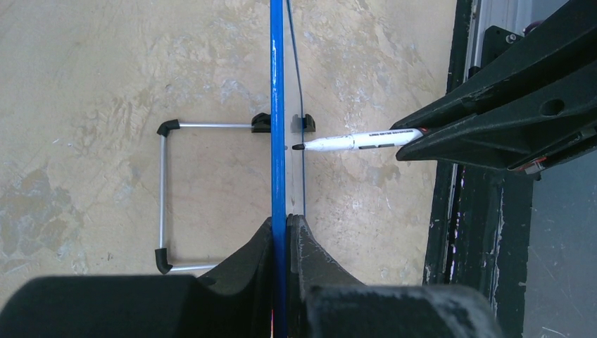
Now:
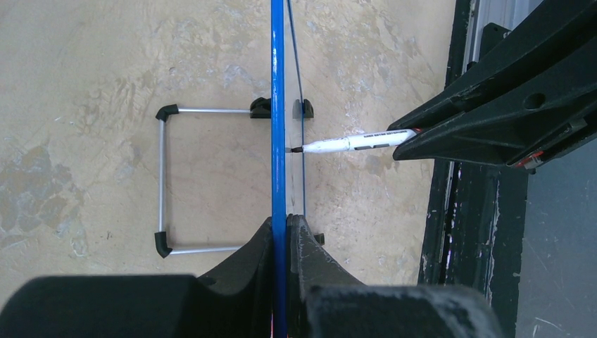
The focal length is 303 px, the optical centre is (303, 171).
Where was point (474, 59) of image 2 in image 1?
[475, 64]
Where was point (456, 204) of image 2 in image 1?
[459, 213]
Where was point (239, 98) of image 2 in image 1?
[236, 113]
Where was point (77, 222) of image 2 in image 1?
[77, 244]
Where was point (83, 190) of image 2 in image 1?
[82, 212]
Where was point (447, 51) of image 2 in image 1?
[448, 57]
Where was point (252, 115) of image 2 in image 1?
[252, 130]
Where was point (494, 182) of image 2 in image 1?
[498, 189]
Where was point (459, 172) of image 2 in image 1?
[462, 181]
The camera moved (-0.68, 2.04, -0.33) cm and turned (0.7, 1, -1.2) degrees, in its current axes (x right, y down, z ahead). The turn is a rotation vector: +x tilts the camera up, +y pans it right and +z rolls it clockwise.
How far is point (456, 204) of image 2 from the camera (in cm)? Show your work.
Same point in image 1: (459, 213)
Lens distortion: small
With the camera's turn undone = (459, 213) rotated by (-0.7, -1, 1.2) degrees = (452, 220)
Parallax in y = 220 - 204 = 16 px
Pixels from centre = 220 - 171 = 49 px
Depth = (focal length * move down - pixels from centre * move ahead) / parallax = (303 * 2.04 - 49 * (-0.33)) / 16 = (618.12 - (-16.17)) / 16 = 634.29 / 16 = 39.6 cm
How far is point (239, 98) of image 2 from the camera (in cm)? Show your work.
Same point in image 1: (236, 113)
Lens distortion: small
With the camera's turn undone = (236, 113) rotated by (-0.7, -1, 1.2) degrees = (232, 115)
Parallax in y = 115 - 98 = 17 px
Pixels from centre = 115 - 171 = -56 px
Depth = (focal length * move down - pixels from centre * move ahead) / parallax = (303 * 2.04 - (-56) * (-0.33)) / 17 = (618.12 - 18.48) / 17 = 599.64 / 17 = 35.3 cm
